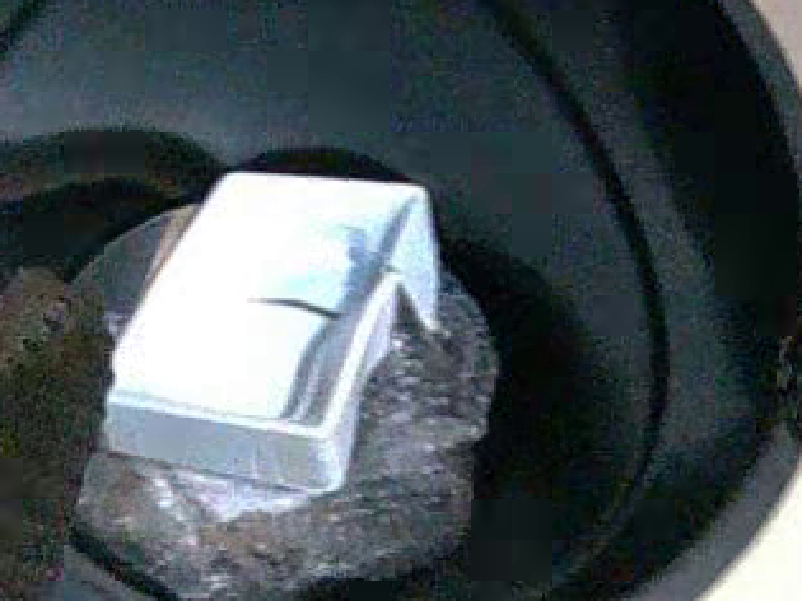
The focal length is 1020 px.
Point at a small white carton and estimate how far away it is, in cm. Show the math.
Pixel: (258, 322)
Edge pixels: (254, 484), (298, 176)
Size in the image = √((298 - 254)² + (484 - 176)²) = 311 px
True size ≈ 12.0 cm
Distance from the camera = focal length · true size / size in the image = 1020 · 12.0 / 311 = 39.4 cm
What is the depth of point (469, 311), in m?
0.365
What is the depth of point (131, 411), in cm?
38.1
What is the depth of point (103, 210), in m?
0.405
